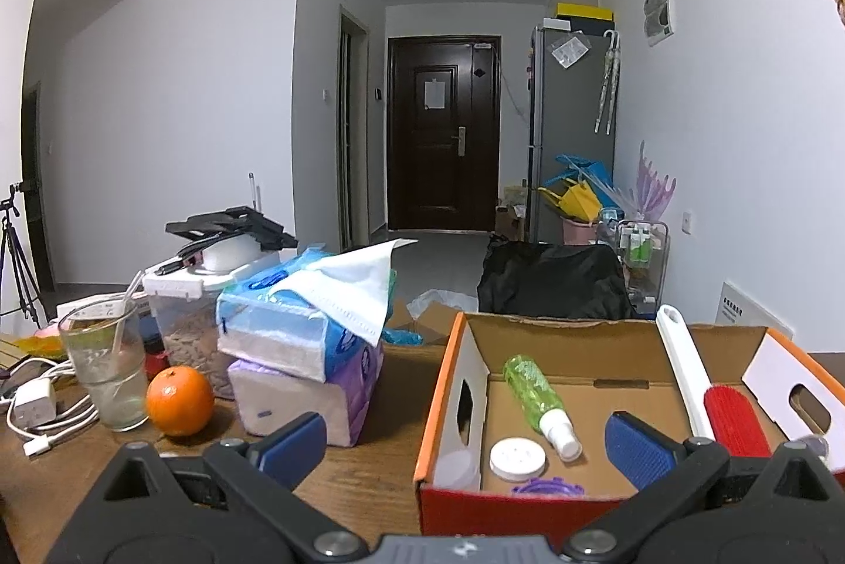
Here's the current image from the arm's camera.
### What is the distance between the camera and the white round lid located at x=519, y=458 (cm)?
30.1 centimeters from the camera.

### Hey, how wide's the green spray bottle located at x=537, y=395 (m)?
Around 0.033 meters, I'd say.

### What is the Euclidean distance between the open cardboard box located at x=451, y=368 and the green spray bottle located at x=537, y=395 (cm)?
That's roughly 8.6 centimeters.

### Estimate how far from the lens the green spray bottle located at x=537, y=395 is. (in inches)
It's about 13.7 inches away.

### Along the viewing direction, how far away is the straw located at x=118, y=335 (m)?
The straw located at x=118, y=335 sits about 0.286 meters away.

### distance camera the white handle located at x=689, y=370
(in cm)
I'd say 31.8 centimeters.

